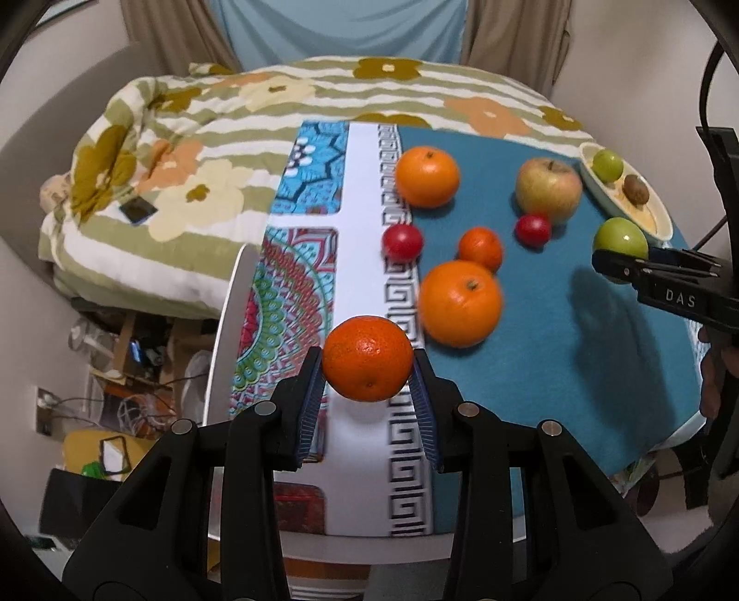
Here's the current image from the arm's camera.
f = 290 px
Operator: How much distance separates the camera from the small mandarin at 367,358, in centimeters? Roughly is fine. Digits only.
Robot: 10
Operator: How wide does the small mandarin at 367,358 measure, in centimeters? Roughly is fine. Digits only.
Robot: 4
